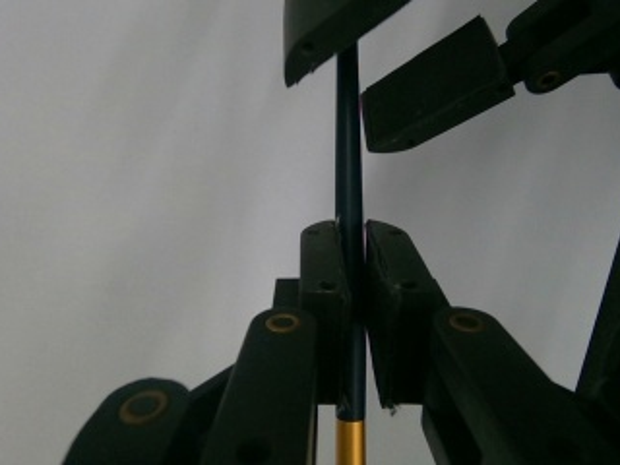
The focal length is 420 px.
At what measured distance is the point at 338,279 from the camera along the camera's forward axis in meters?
0.08

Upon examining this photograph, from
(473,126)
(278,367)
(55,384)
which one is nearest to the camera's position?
(278,367)

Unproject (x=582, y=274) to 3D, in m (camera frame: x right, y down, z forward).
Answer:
(0.123, 0.019, 0.189)

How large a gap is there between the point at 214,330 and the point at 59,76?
5.07 inches

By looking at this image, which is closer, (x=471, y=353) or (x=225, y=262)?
(x=471, y=353)

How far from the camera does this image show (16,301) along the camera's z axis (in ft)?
0.56

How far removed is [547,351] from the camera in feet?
0.61

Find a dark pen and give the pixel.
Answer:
(347, 175)

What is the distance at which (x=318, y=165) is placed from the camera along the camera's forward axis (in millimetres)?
185

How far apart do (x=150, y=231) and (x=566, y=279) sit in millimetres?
185

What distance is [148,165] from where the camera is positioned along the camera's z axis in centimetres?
18.0

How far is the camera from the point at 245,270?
0.587ft

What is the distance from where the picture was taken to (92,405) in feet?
0.56

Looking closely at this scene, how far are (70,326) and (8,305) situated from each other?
0.088 ft

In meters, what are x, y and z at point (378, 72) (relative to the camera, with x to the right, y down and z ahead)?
(0.031, -0.073, 0.191)

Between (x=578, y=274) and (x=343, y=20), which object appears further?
(x=578, y=274)

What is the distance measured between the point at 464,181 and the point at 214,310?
12.4 centimetres

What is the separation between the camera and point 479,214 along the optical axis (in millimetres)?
188
